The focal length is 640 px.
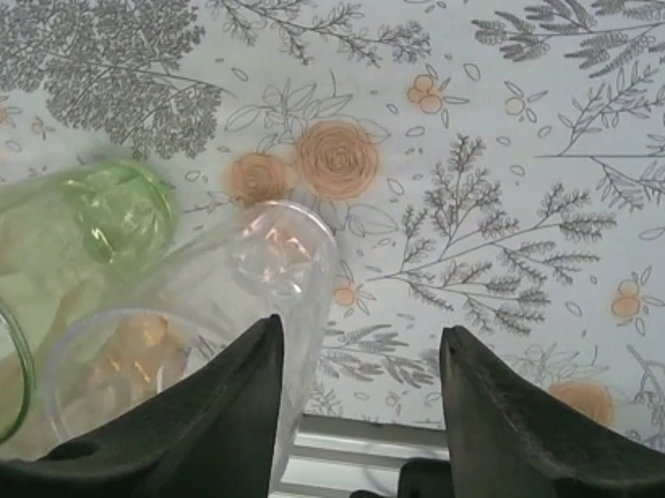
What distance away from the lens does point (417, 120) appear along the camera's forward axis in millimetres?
289

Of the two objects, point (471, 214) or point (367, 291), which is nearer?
point (471, 214)

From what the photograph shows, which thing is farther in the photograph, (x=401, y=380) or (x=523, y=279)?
(x=401, y=380)

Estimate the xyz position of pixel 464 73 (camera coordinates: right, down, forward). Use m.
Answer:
(0.058, -0.077, 0.277)

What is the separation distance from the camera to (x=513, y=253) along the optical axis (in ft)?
0.998

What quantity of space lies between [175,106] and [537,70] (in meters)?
0.169

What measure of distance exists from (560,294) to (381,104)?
0.414 feet

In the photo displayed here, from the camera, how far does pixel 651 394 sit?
1.040 feet

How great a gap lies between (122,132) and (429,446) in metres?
0.236

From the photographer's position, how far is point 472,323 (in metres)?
0.323

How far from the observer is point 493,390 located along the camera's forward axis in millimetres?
98

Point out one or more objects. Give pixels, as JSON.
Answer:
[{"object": "clear glass", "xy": [253, 289]}]

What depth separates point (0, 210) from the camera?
233mm

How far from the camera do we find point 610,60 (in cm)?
26.3

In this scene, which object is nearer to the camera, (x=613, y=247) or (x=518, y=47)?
(x=518, y=47)

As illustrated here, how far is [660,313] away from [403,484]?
17.0 centimetres

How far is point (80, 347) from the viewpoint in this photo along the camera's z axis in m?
0.233

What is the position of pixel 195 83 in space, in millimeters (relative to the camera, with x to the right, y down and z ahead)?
(-64, -78, 305)
